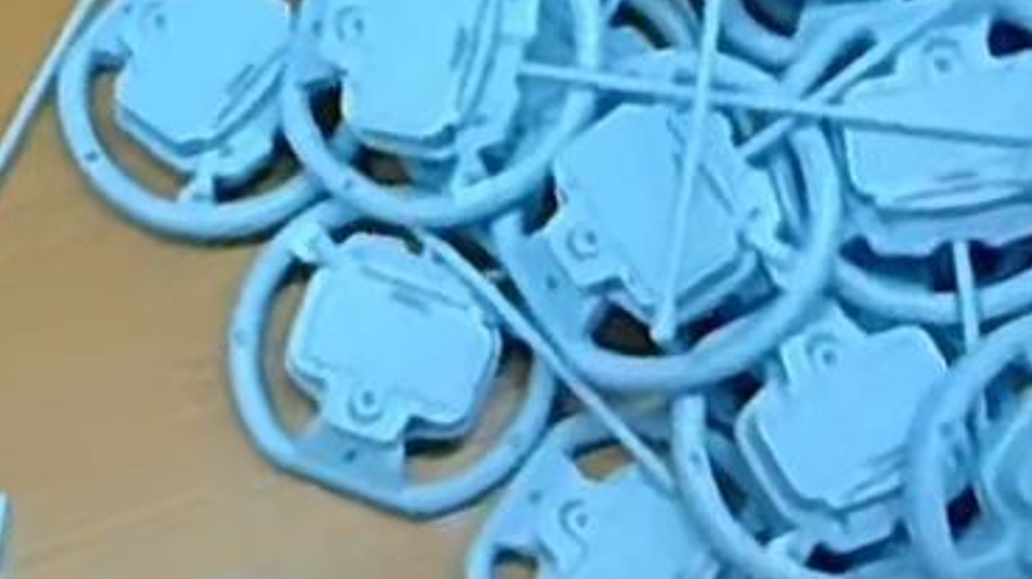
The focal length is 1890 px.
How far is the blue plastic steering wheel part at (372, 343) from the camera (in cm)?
59.2
